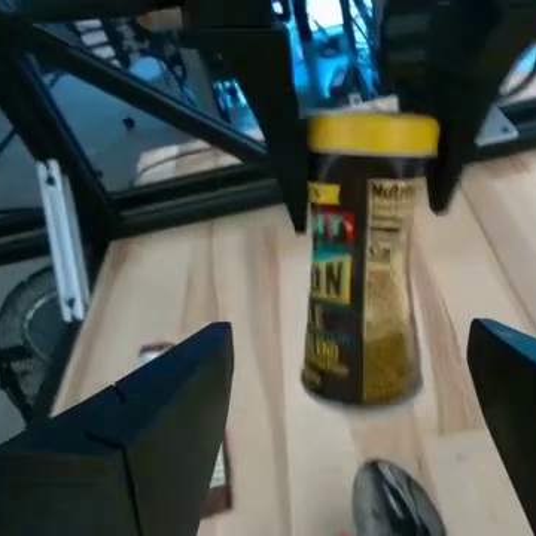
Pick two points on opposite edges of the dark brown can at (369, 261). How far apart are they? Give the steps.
Actual span ≈ 9.9 cm
Edges: (366, 406), (373, 114)
Apparent span = √((373 − 366)² + (406 − 114)²) = 292 px
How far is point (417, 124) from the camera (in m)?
0.147
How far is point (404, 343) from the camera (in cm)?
17.0
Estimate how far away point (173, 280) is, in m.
0.463
